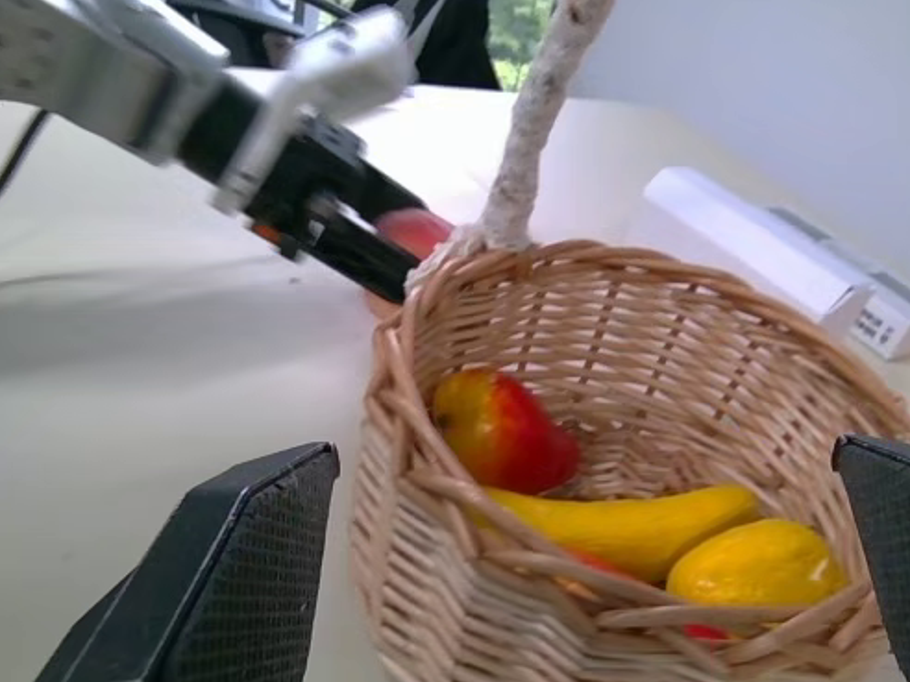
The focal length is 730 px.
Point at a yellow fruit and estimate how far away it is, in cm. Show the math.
Pixel: (774, 560)
Endpoints: (677, 562), (836, 562)
Apparent size = 836 - 677 = 159 px
Real size: about 5.6 cm
Depth = focal length * real size / apparent size = 730 * 5.6 / 159 = 25.7 cm
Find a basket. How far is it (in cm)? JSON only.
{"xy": [690, 381], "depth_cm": 32.6}
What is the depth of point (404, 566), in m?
0.204
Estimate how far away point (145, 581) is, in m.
0.064
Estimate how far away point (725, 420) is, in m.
0.322
